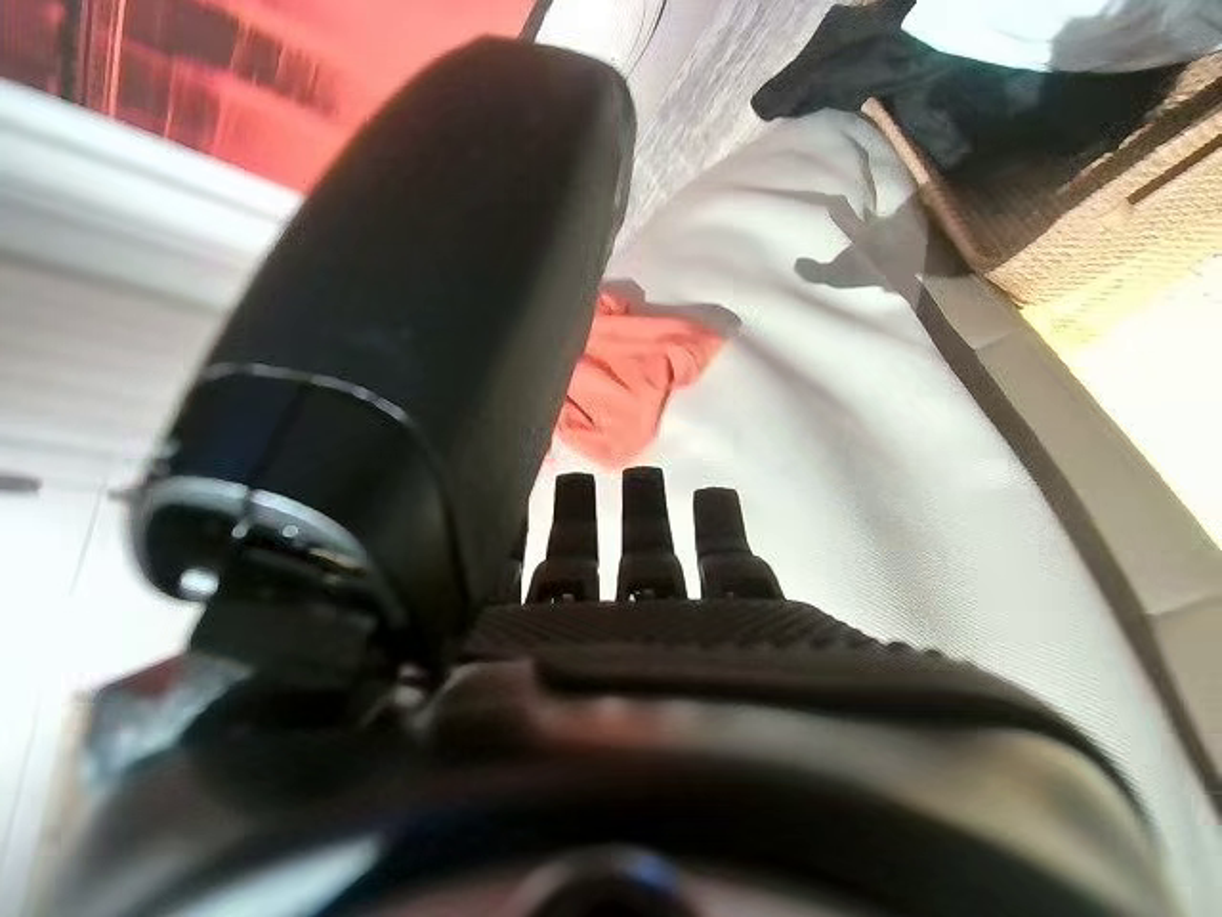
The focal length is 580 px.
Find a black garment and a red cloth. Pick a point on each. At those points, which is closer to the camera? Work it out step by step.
Black garment: pixel (965, 109), depth ≈ 55.8 cm
Red cloth: pixel (638, 358), depth ≈ 47.8 cm
Depths: 47.8 < 55.8
Answer: red cloth
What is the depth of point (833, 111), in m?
0.627
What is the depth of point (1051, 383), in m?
0.454
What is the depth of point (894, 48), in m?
0.591
